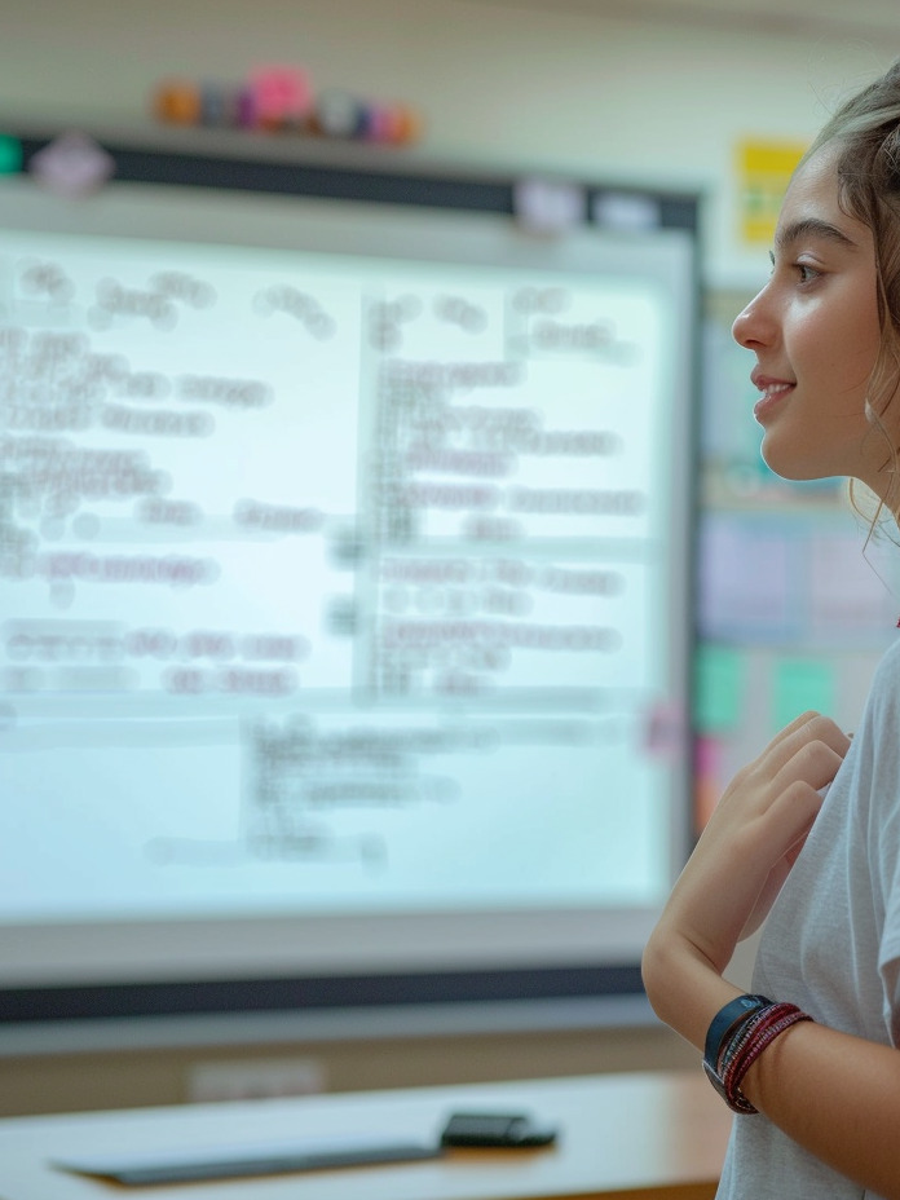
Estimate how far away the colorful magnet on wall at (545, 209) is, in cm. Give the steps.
Edges: (514, 206), (586, 206)
True size ≈ 15.0 cm
Size in pixels = 586 − 514 = 72 px
Focal length ≈ 1560 px
Distance from the camera = focal length × true size / size in pixels = 1560 × 15.0 / 72 = 325.0 cm
